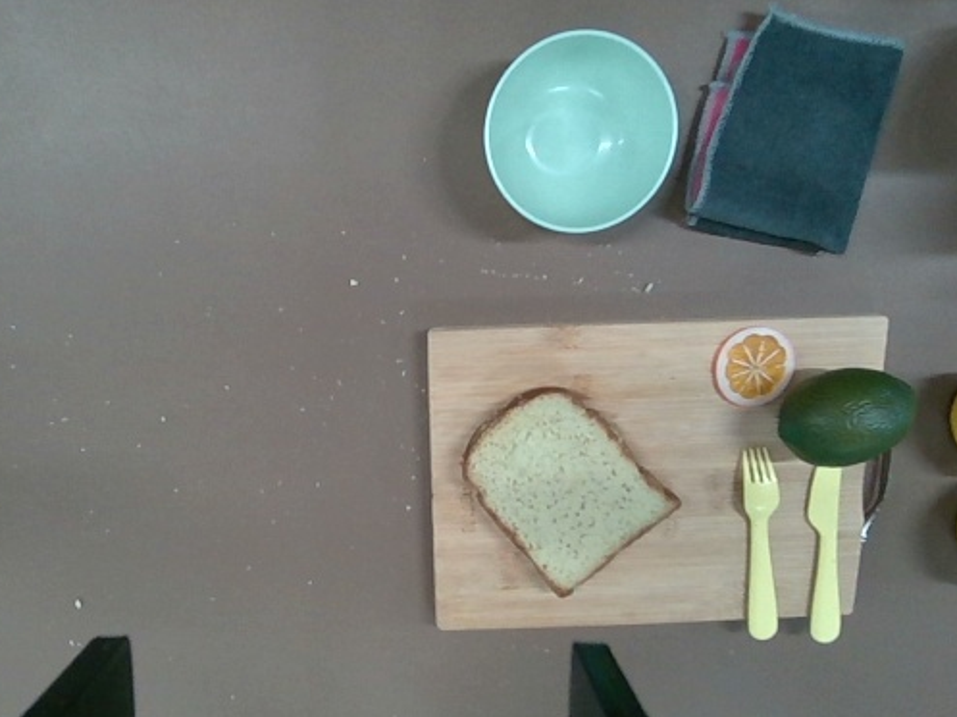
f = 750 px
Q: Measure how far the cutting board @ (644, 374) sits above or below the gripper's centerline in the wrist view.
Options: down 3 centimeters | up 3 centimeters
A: up 3 centimeters
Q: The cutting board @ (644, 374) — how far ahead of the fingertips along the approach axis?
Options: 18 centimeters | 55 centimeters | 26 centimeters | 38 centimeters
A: 38 centimeters
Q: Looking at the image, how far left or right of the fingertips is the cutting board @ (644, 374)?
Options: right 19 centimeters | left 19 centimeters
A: right 19 centimeters
